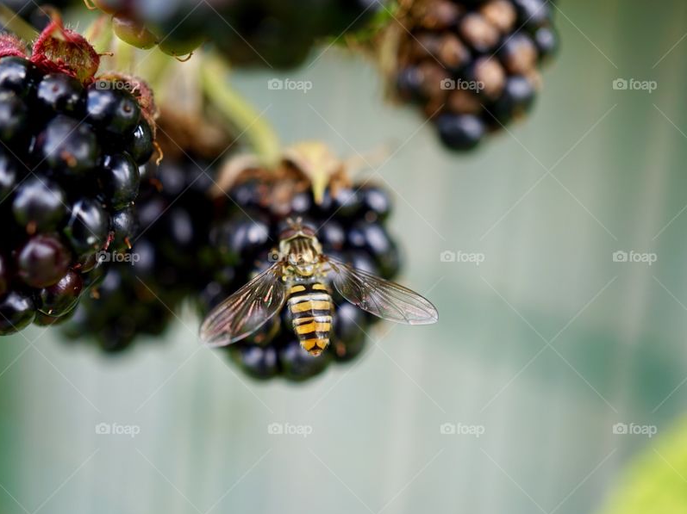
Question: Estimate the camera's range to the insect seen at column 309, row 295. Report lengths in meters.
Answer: 0.098 m from the camera.

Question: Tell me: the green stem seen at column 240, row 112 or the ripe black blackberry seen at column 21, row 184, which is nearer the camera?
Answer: The ripe black blackberry, by the look of it.

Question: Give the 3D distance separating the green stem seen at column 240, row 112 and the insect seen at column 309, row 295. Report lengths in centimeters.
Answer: The distance is about 2.0 cm.

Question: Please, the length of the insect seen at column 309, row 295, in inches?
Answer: It measures roughly 0.7 in.

